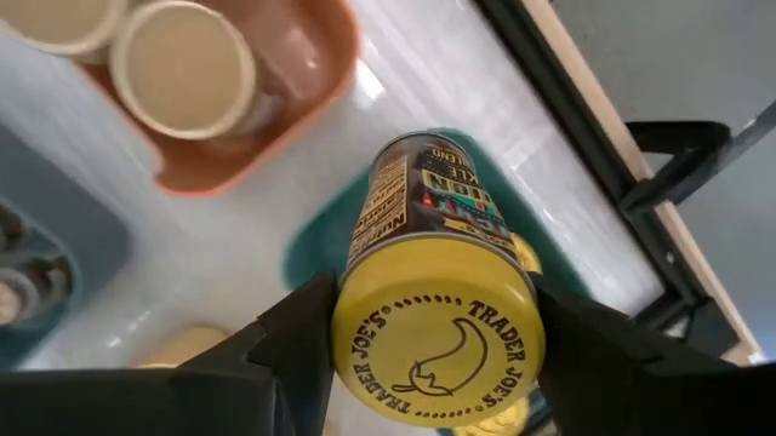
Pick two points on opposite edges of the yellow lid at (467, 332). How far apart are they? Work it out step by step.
Real span ≈ 4.4 cm
Opposite edges: (332, 332), (543, 332)
Span in the image = 543 − 332 = 211 px
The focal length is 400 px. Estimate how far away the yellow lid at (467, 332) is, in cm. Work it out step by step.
Depth = focal length × real span ÷ span in the image = 400 × 4.4 ÷ 211 = 8.3 cm
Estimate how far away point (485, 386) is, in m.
0.09
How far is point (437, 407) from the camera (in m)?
0.09
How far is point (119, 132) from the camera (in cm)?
28.1
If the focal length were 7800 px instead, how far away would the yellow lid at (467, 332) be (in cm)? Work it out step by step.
Depth = focal length × real span ÷ span in the image = 7800 × 4.4 ÷ 211 = 162.7 cm
